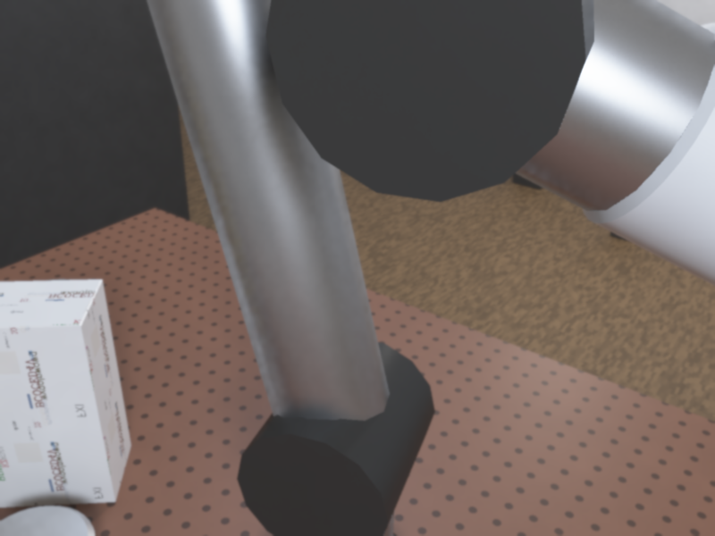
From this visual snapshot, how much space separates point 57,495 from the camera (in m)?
0.570

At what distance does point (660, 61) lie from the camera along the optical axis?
20.4cm

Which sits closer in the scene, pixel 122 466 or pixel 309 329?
pixel 309 329

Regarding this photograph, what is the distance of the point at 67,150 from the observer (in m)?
1.954

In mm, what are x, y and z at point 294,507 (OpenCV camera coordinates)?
(-34, 130, 389)

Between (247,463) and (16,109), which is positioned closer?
(247,463)

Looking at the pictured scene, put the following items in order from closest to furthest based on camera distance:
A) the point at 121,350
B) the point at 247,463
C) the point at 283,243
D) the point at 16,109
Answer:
the point at 283,243
the point at 247,463
the point at 121,350
the point at 16,109

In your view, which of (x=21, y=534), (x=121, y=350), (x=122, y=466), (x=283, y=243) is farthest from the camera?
(x=121, y=350)

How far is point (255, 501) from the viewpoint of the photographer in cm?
39.8

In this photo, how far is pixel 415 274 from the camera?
2232 millimetres

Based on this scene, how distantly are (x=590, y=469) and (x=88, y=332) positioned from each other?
0.428m

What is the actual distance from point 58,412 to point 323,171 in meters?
0.322

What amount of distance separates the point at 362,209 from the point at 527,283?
739mm

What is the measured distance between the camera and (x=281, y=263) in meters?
0.339

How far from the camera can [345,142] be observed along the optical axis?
20.9 centimetres

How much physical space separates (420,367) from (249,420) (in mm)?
187

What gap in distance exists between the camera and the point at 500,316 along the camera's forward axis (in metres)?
2.025

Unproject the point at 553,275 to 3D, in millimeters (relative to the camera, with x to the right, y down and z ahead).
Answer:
(614, 24, 2244)

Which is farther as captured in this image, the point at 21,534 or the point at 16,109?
the point at 16,109

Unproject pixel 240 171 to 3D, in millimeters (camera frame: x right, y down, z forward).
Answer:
(-52, -43, 321)

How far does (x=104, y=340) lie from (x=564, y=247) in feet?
6.784

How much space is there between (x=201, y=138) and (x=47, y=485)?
14.80 inches

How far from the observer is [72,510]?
1.728ft
